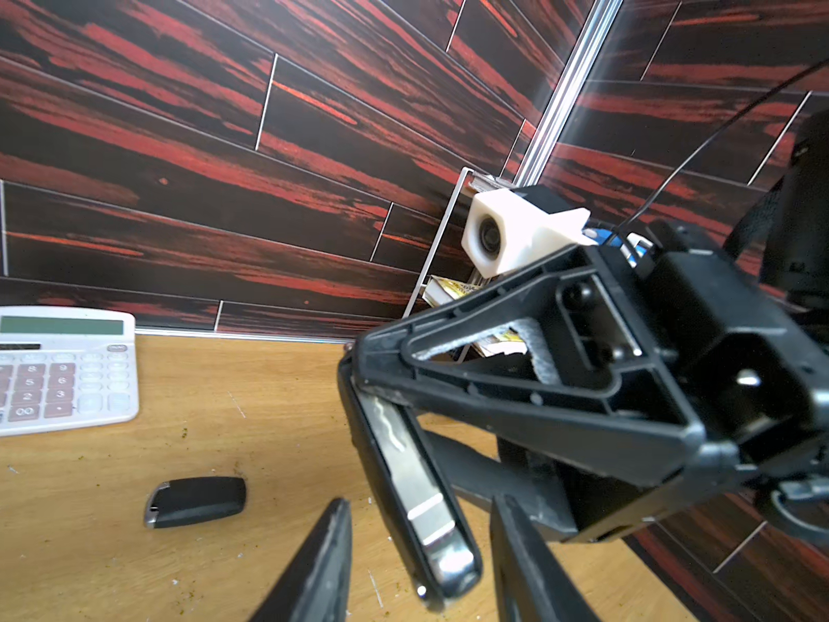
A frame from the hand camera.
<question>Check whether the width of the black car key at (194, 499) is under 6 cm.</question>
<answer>yes</answer>
